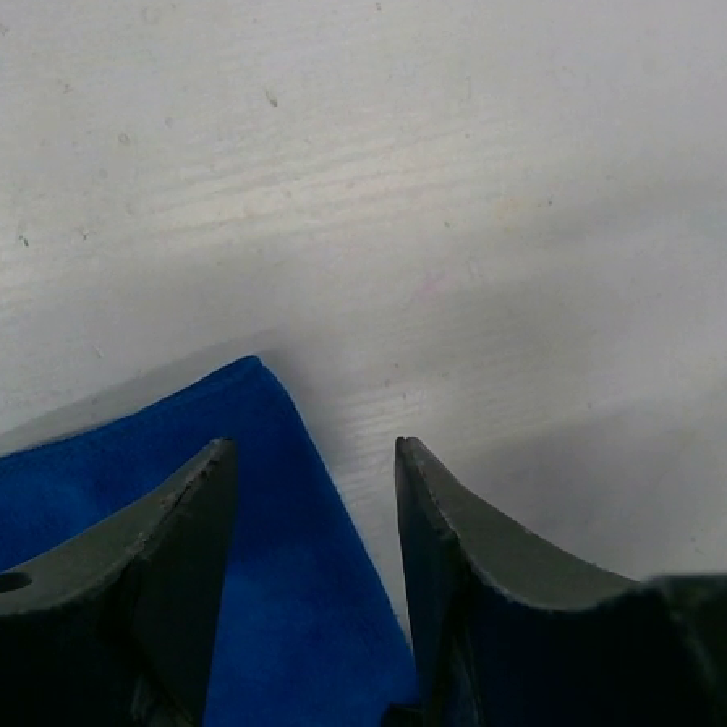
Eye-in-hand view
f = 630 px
(1) Is the blue cloth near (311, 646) less than 0.19 metres away from the gripper tips or not? True or false?
Solution: true
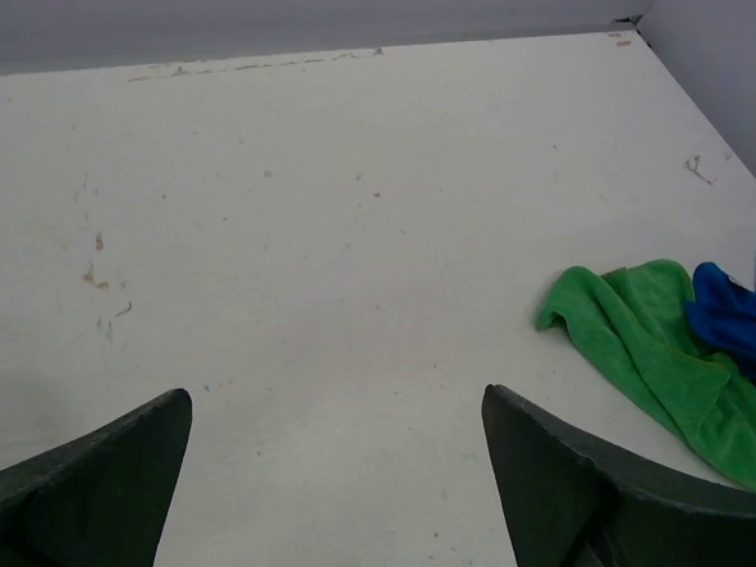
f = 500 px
(2) Is the green towel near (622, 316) less than 0.83 metres away from the gripper tips or not? True or false?
Solution: true
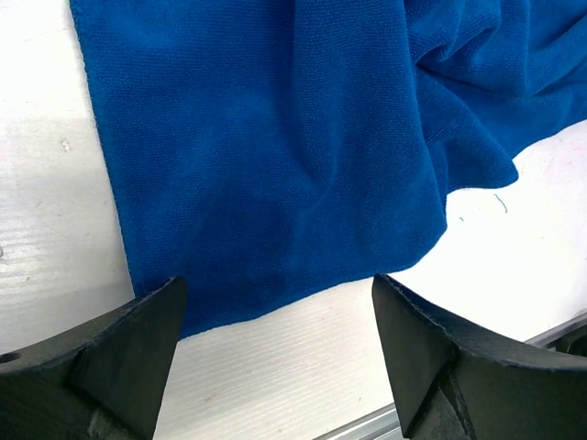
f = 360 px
(3) Is the blue cloth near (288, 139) less than 0.03 metres away from the gripper tips or not? True or false?
Solution: false
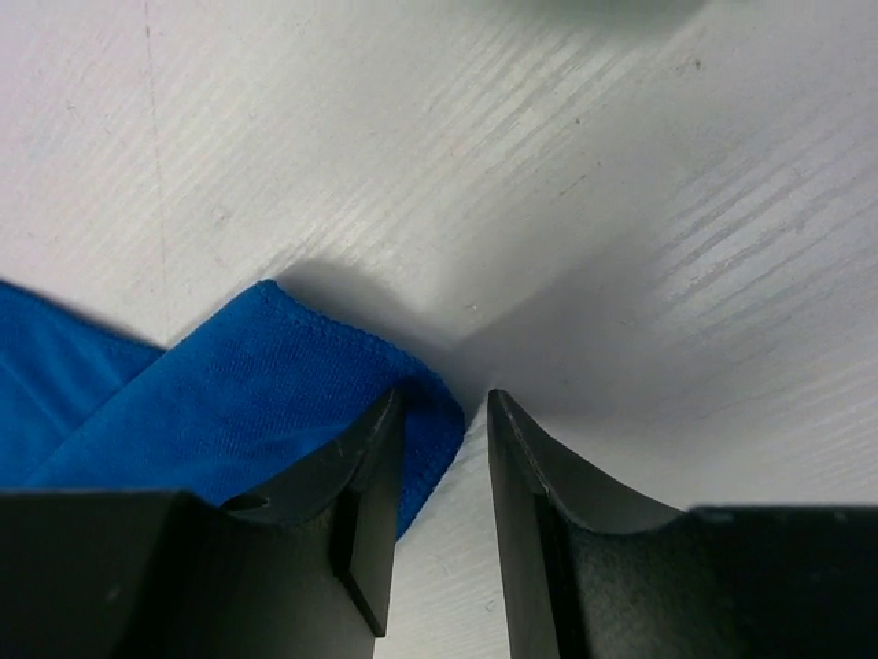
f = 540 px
(4) Is the blue cloth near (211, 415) less than 0.04 metres away from the gripper tips or not? True or false?
Solution: false
